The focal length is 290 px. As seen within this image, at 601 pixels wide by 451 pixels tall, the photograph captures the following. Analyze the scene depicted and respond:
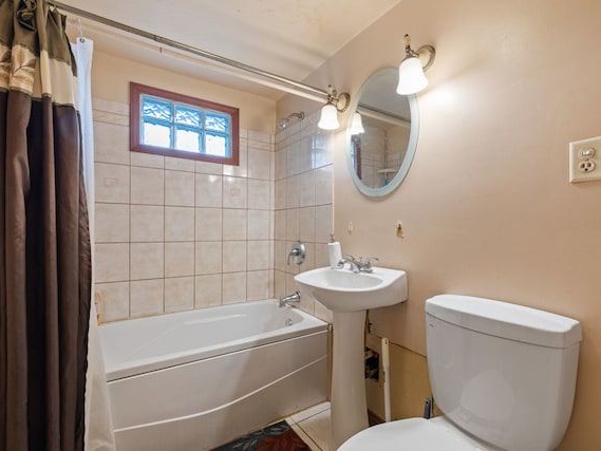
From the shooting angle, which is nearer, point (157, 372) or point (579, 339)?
point (579, 339)

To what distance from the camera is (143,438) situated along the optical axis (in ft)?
4.44

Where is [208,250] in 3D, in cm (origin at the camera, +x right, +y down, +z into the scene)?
(-71, 20, 227)

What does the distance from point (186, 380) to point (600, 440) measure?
157 cm

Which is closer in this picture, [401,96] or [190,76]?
[401,96]

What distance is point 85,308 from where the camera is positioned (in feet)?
3.55

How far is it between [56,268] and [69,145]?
0.43 meters

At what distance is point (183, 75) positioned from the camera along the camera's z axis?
2.17 metres

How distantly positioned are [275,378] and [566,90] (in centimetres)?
183

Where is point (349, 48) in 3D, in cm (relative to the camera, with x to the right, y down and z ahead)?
(29, -106, 171)

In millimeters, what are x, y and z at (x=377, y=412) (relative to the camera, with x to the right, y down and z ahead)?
(425, 1020, 1559)

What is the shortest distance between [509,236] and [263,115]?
209cm

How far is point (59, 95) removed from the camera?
104 cm

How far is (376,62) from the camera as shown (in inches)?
60.4

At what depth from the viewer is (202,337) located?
2.16m

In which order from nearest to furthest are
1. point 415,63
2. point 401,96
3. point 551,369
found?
point 551,369, point 415,63, point 401,96

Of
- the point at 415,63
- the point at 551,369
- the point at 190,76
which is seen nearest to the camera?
the point at 551,369

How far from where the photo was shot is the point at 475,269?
43.0 inches

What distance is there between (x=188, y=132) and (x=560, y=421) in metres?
2.49

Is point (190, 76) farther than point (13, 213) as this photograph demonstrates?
Yes

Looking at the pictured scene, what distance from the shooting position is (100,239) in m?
1.92

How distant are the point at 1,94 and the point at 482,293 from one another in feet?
5.84

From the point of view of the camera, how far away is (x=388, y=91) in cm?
147
